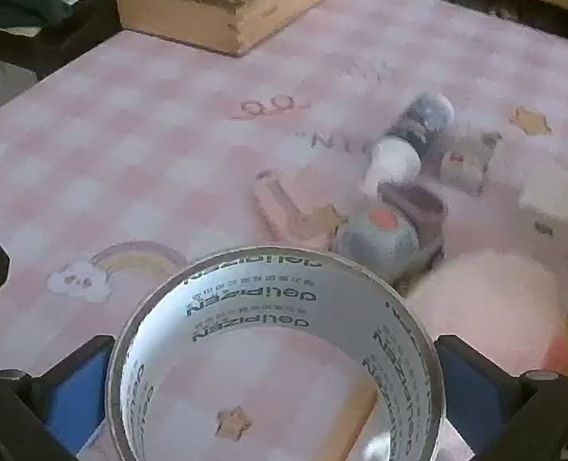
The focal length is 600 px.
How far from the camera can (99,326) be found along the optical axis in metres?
0.301

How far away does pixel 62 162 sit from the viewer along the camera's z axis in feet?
1.312

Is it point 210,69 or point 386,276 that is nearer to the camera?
point 386,276

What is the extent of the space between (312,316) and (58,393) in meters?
0.076

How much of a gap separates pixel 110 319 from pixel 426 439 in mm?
222

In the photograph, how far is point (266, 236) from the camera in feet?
1.146

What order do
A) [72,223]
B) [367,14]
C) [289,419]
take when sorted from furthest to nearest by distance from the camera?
[367,14] → [72,223] → [289,419]

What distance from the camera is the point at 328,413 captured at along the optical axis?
0.267 m

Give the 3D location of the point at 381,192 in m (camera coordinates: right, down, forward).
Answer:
(0.052, -0.020, 0.317)

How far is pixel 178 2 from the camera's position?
1.619 ft

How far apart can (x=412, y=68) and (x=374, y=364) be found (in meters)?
0.385

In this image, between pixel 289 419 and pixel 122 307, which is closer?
pixel 289 419

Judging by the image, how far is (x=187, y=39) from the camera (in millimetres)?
511

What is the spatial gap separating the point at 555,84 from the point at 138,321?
18.29 inches

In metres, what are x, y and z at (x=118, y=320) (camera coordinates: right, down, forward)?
(-0.087, 0.048, 0.305)

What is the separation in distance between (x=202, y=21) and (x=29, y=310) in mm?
300

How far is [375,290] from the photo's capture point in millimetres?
146

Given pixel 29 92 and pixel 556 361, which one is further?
pixel 29 92

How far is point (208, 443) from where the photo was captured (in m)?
0.256

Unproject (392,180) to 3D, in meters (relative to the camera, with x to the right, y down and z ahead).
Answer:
(0.065, -0.030, 0.354)

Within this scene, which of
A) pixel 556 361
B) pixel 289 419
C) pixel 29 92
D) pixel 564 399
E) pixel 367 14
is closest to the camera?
pixel 564 399

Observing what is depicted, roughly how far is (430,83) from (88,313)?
324mm

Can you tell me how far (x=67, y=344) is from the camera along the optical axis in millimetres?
293
